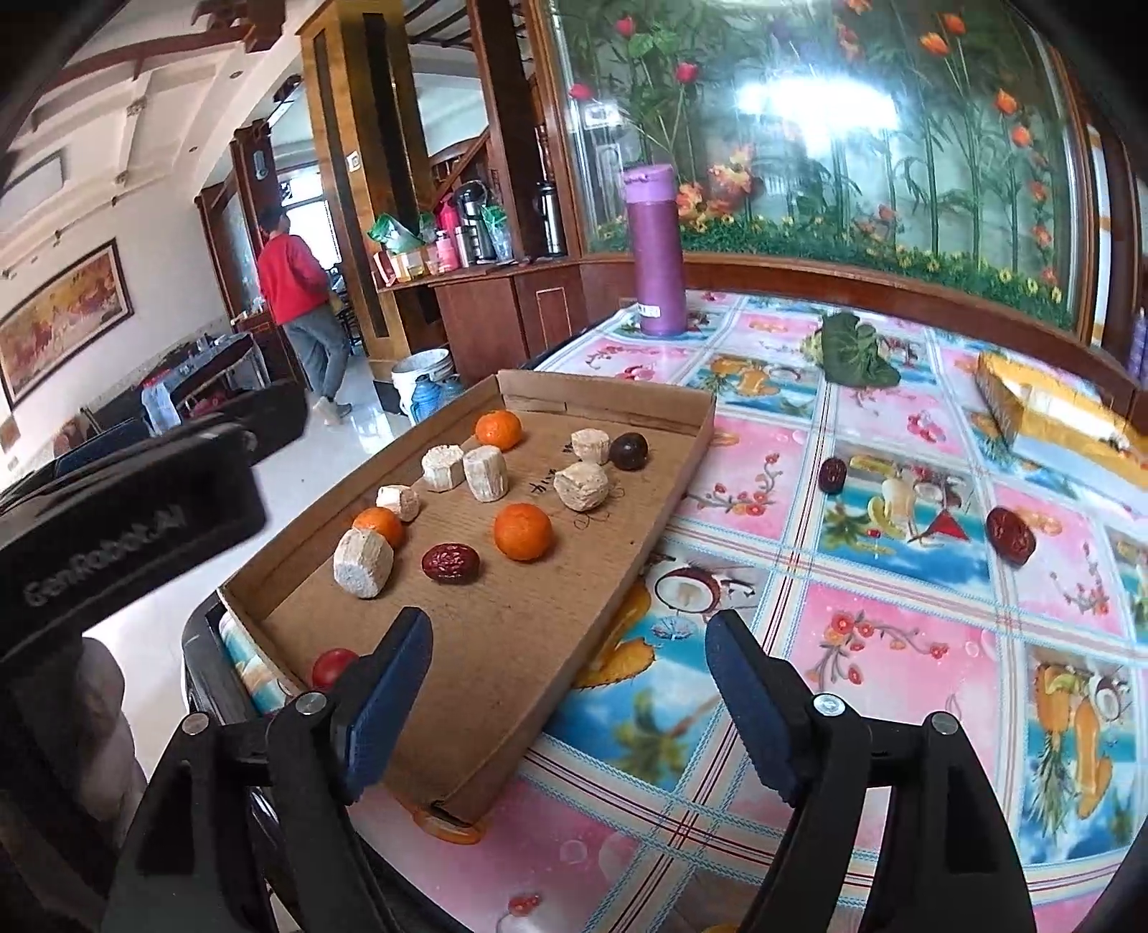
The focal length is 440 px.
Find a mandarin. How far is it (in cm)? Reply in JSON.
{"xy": [524, 532], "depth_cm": 22.7}
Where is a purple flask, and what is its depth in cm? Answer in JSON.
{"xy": [651, 186], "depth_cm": 41.0}
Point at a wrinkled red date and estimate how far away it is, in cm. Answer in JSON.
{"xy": [448, 562], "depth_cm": 22.5}
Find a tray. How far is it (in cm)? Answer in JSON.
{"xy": [516, 633], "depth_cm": 20.4}
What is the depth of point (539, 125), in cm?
124.7
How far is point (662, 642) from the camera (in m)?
0.19
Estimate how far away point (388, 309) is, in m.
1.93
